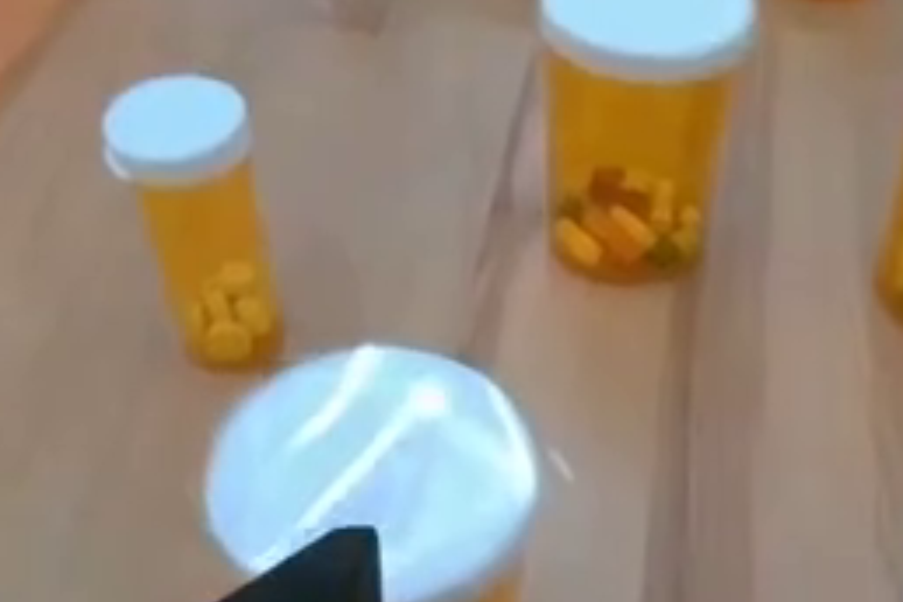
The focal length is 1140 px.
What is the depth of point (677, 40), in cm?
22.4
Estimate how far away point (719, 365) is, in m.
0.26
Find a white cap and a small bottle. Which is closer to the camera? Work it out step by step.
White cap: pixel (376, 442), depth: about 15.6 cm
Small bottle: pixel (649, 5), depth: about 23.2 cm
Compare the depths: 15.6 < 23.2
Answer: white cap
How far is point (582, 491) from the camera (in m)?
0.23
